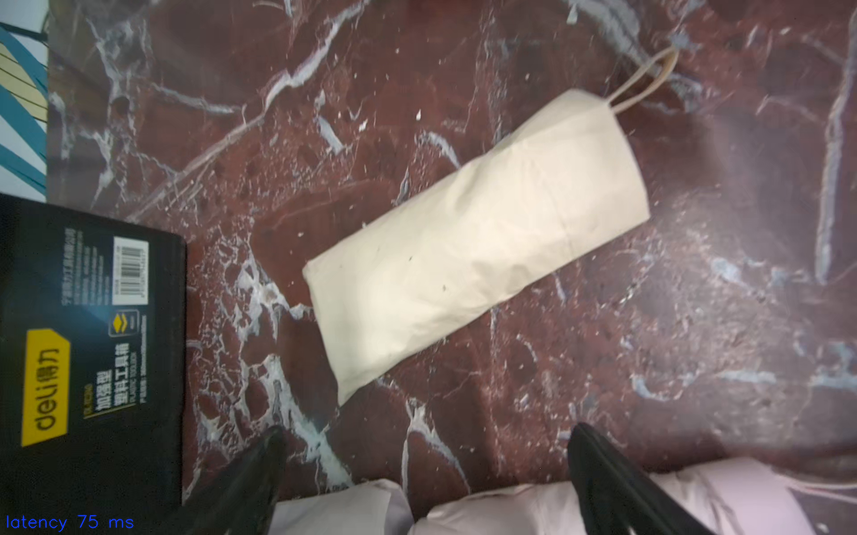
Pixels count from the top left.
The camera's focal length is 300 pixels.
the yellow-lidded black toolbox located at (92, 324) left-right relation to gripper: Left
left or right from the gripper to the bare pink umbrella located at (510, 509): Right
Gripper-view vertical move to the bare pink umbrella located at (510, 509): Down
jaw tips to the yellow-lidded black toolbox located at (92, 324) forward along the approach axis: 84mm
